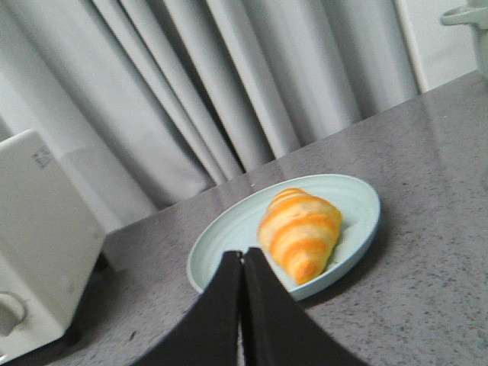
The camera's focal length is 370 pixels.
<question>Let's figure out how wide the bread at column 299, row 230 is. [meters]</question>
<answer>approx. 0.07 meters</answer>
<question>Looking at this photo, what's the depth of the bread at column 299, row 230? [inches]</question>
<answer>approx. 13 inches</answer>
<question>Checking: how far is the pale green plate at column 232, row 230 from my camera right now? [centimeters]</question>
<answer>approx. 45 centimeters</answer>
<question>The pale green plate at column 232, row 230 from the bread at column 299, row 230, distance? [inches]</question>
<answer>approx. 6 inches</answer>
